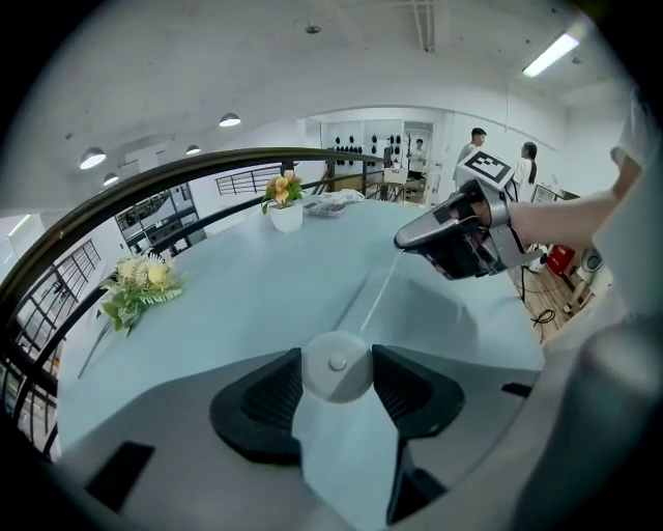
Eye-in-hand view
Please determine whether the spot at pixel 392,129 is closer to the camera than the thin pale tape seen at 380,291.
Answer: No
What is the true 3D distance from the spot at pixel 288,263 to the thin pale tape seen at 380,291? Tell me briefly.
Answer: Around 169 millimetres, point to point.
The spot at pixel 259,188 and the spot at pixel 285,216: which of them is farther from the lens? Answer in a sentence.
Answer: The more distant is the spot at pixel 259,188.
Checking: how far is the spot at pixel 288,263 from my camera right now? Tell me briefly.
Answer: Estimated at 282 millimetres.
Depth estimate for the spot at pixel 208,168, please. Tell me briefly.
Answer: Depth: 407 millimetres.
